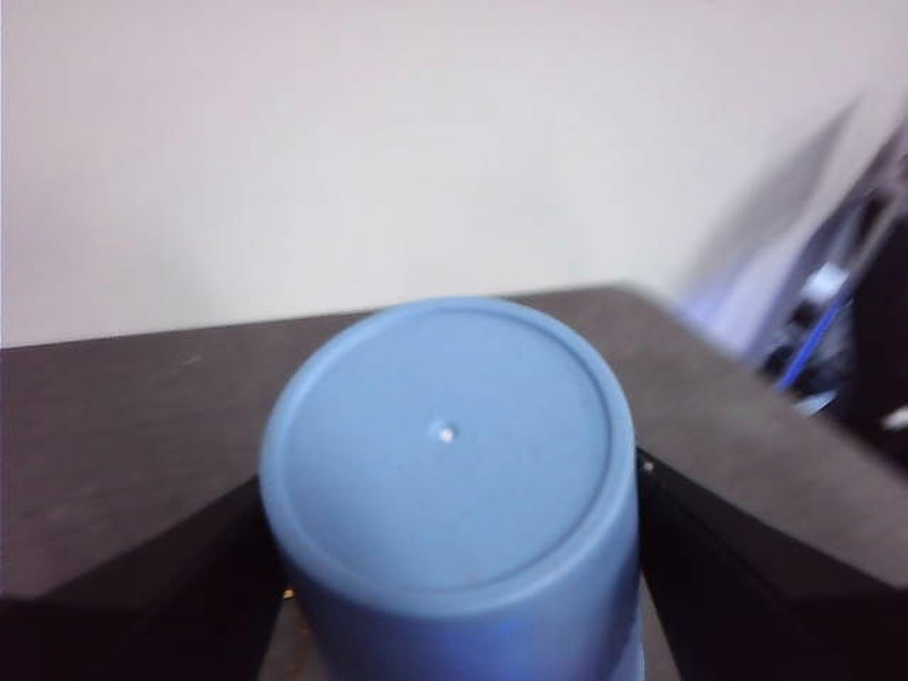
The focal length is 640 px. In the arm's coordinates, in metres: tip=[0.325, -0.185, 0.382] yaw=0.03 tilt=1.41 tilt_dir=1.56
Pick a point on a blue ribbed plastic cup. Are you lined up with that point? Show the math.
Blue ribbed plastic cup: pixel (449, 493)
Going straight down, the gripper lands at: (464, 471)
Offset right in the image ≈ -0.009 m
Offset up in the image ≈ -0.036 m
Image right, in the arm's axes = (cos(yaw), sin(yaw)) = (cos(0.03), sin(0.03)) = (1.000, 0.030)
Image up, in the arm's axes = (-sin(yaw), cos(yaw)) = (-0.030, 1.000)
Move = offset right × image right + offset up × image up = -0.009 × (1.000, 0.030) + (-0.036) × (-0.030, 1.000) = (-0.008, -0.036) m
Target = tip + move = (0.325, -0.185) + (-0.008, -0.036) = (0.317, -0.221) m
Distance to move = √((-0.008)² + (-0.036)²) = 0.037 m
Lined up (within 0.02 m)? 0.037 ≥ 0.02, so no
